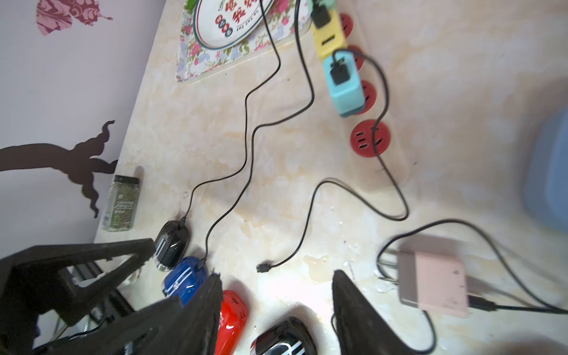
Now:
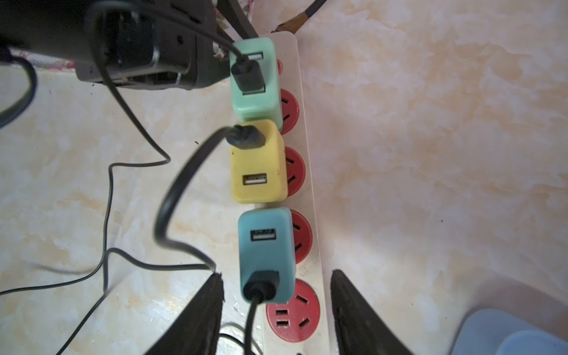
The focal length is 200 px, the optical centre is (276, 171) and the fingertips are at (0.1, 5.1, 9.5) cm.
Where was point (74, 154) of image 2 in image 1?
[222, 113]
